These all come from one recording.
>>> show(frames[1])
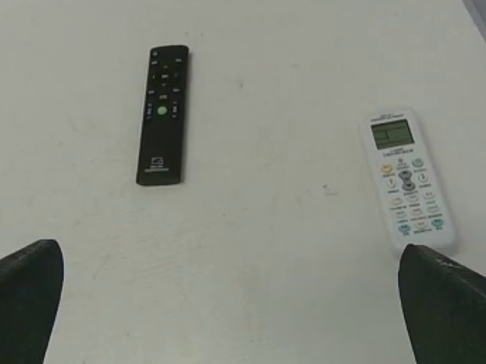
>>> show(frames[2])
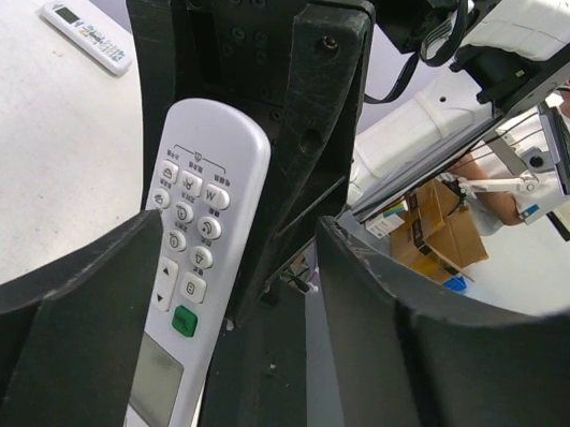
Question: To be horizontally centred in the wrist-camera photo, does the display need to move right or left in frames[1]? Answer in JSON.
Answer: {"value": "left"}

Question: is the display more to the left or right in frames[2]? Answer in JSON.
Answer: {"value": "left"}

